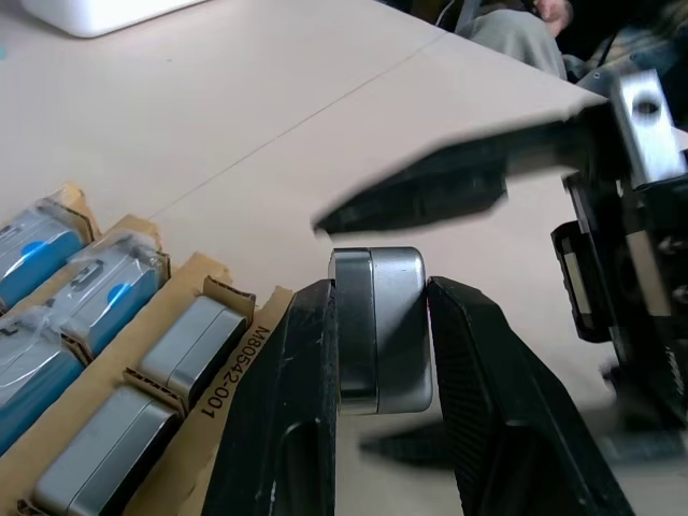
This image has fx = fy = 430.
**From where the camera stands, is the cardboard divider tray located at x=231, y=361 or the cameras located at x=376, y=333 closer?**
The cameras.

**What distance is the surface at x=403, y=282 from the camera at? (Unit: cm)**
10.1 centimetres.

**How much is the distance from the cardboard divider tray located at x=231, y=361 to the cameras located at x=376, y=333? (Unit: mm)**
95 millimetres.

